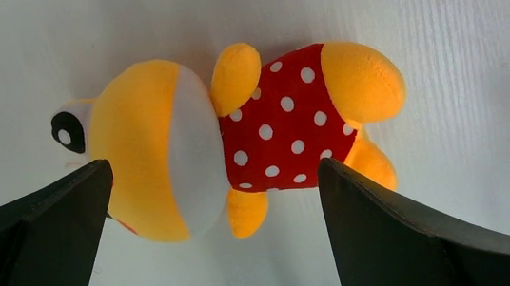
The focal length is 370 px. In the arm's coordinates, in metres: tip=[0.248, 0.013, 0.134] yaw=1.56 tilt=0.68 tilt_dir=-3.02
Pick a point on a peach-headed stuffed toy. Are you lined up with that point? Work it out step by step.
Peach-headed stuffed toy: pixel (198, 153)
Where the gripper would land if lowered vertically: (224, 137)
Gap right in the image: about -0.012 m
Gap up in the image: about -0.006 m
Image right, in the arm's axes = (cos(yaw), sin(yaw)) = (cos(1.56), sin(1.56)) = (0.011, 1.000)
Image up, in the arm's axes = (-sin(yaw), cos(yaw)) = (-1.000, 0.011)
Move = gap right * image right + gap up * image up = -0.012 * (0.011, 1.000) + (-0.006) * (-1.000, 0.011) = (0.006, -0.012) m
New position = tip + move = (0.248, 0.013) + (0.006, -0.012) = (0.254, 0.001) m
Distance to move = sqrt(0.006^2 + (-0.012)^2) = 0.013 m
Lined up (within 0.02 m)? 0.013 < 0.02, so yes
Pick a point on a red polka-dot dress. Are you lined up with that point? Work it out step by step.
Red polka-dot dress: pixel (278, 137)
Where the gripper would land if lowered vertically: (224, 137)
Gap right in the image: about 0.029 m
Gap up in the image: about -0.001 m
Image right, in the arm's axes = (cos(yaw), sin(yaw)) = (cos(1.56), sin(1.56)) = (0.011, 1.000)
Image up, in the arm's axes = (-sin(yaw), cos(yaw)) = (-1.000, 0.011)
Move = gap right * image right + gap up * image up = 0.029 * (0.011, 1.000) + (-0.001) * (-1.000, 0.011) = (0.001, 0.029) m
New position = tip + move = (0.248, 0.013) + (0.001, 0.029) = (0.249, 0.042) m
Distance to move = sqrt(0.001^2 + 0.029^2) = 0.029 m
Lined up (within 0.02 m)? 0.029 >= 0.02, so no
